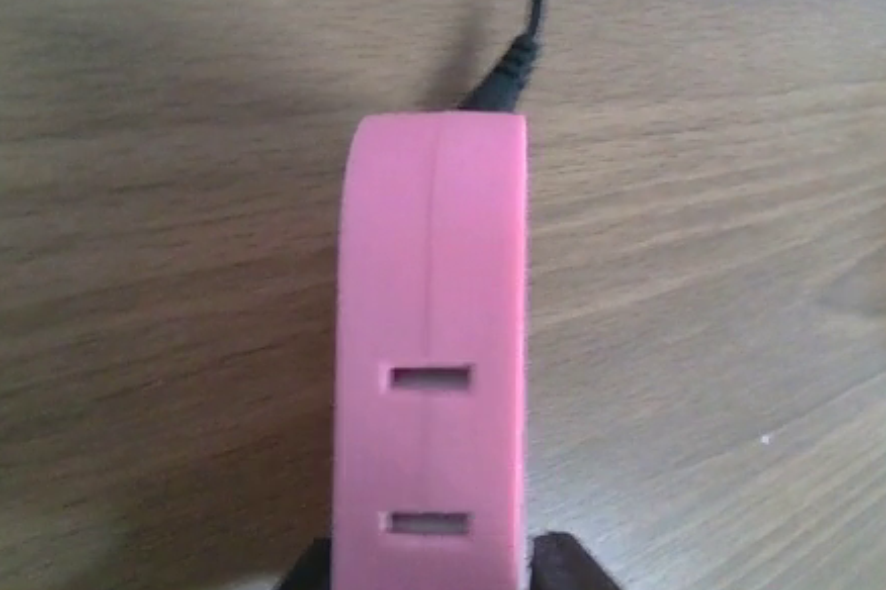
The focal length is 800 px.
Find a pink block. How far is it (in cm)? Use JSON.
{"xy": [427, 540], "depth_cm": 6.8}
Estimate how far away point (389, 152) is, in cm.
7.3
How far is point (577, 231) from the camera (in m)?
0.146
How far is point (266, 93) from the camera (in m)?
0.112
